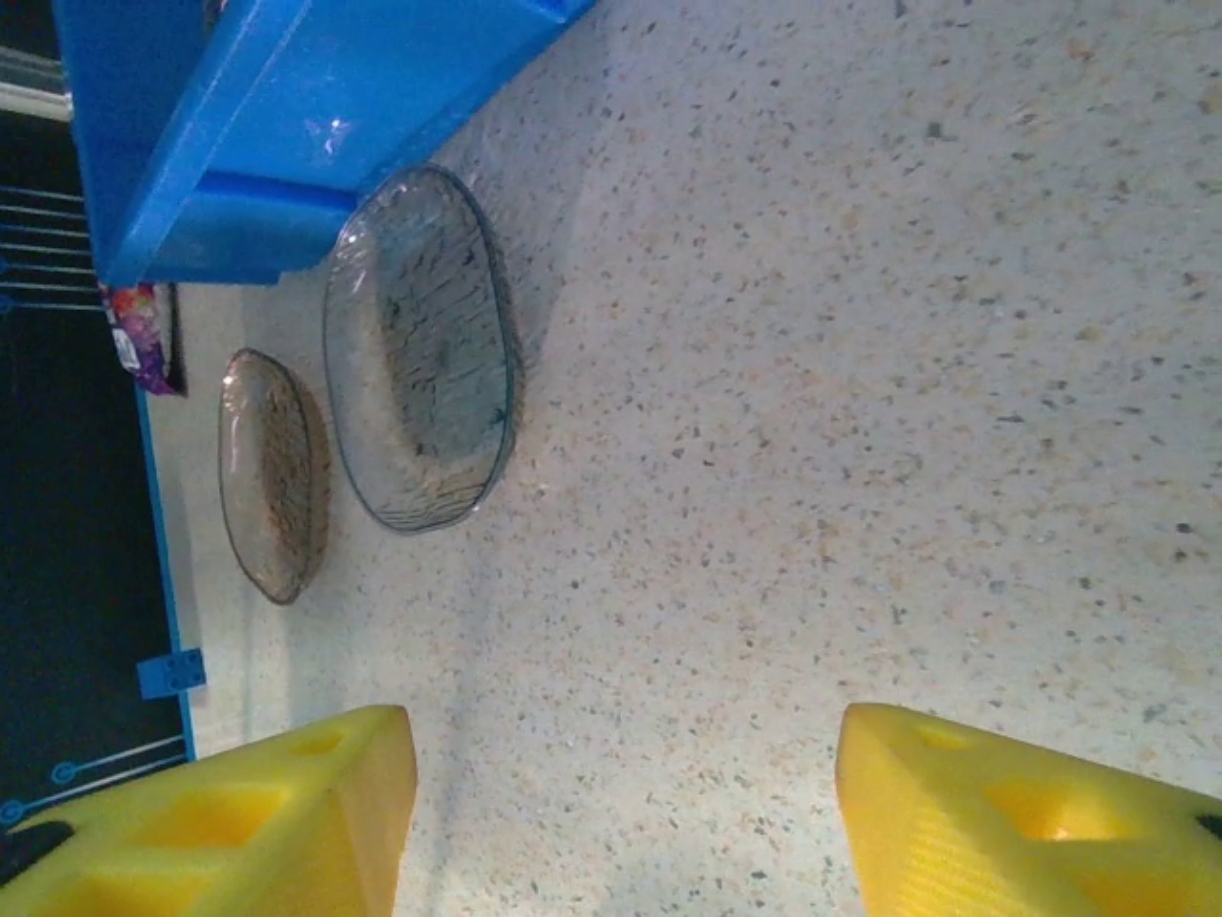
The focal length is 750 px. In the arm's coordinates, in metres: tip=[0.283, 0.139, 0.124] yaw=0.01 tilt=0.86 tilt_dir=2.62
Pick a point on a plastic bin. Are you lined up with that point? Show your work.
Plastic bin: pixel (231, 144)
Where the gripper would land if lowered straight down: (971, 587)
Gap right in the picture ~ -0.225 m
Gap up in the picture ~ 0.139 m
Picture right, in the arm's axes = (cos(yaw), sin(yaw)) = (cos(0.01), sin(0.01)) = (1.000, 0.010)
Picture up, in the arm's axes = (-sin(yaw), cos(yaw)) = (-0.010, 1.000)
Move = gap right * picture right + gap up * picture up = -0.225 * (1.000, 0.010) + 0.139 * (-0.010, 1.000) = (-0.226, 0.137) m
Target = tip + move = (0.283, 0.139) + (-0.226, 0.137) = (0.057, 0.276) m
Length of the move = sqrt((-0.226)**2 + 0.137**2) = 0.264 m
Lined up (within 0.02 m)? 0.264 >= 0.02, so no
